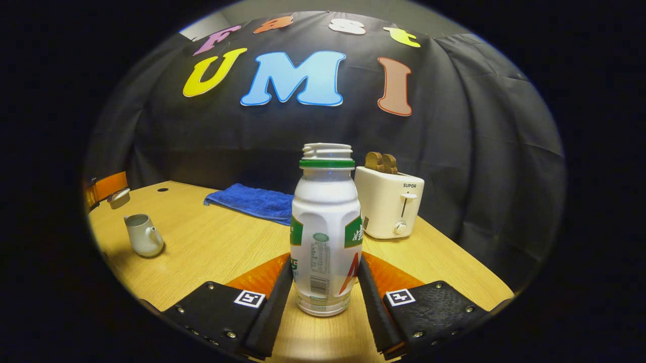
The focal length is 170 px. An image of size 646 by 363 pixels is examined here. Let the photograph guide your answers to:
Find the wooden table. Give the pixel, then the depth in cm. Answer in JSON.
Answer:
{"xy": [212, 247], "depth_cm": 21.8}

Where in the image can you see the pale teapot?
(144, 241)

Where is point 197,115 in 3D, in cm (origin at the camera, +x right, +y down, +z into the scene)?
(-51.5, -32.2, 43.9)

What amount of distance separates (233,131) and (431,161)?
28.42 inches

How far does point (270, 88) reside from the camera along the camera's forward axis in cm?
42.8

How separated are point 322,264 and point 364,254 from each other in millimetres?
49

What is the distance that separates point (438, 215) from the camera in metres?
0.483

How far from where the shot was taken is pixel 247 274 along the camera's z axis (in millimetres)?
92

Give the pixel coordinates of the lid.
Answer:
[119, 197]

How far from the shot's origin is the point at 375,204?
12.10 inches

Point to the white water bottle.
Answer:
(325, 222)

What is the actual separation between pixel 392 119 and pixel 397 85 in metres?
0.176

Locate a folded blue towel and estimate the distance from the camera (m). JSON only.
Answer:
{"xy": [250, 201], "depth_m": 0.416}

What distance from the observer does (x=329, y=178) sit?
9.6 centimetres

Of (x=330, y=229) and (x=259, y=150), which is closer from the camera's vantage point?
(x=330, y=229)

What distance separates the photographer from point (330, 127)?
0.472 metres

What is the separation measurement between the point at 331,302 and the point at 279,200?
1.267 ft

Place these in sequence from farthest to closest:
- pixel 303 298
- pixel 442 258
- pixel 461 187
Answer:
pixel 461 187
pixel 442 258
pixel 303 298

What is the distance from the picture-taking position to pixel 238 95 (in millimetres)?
428

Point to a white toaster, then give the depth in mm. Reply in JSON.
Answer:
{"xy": [388, 204], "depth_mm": 292}

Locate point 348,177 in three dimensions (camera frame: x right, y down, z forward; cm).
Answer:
(1.6, -0.6, 10.1)

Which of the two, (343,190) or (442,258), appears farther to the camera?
(442,258)

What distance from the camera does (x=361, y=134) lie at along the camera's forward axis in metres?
0.485
